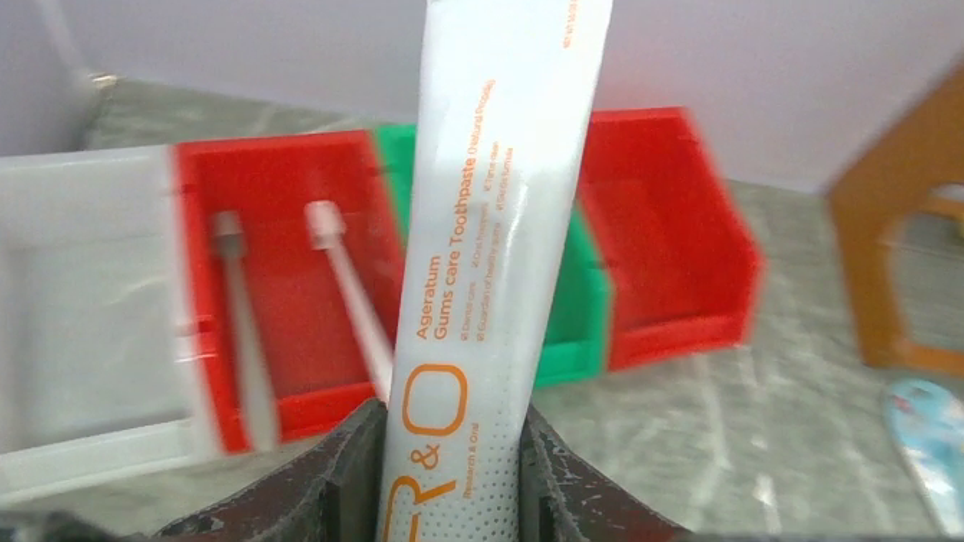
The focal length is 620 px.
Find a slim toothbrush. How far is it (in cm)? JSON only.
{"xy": [226, 223], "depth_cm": 40.0}
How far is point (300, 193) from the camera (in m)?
0.411
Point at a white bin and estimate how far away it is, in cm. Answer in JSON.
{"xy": [61, 406], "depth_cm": 35.8}
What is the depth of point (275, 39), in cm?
45.4
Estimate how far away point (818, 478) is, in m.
0.450
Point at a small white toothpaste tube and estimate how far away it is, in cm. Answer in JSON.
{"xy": [515, 43], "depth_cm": 12.7}
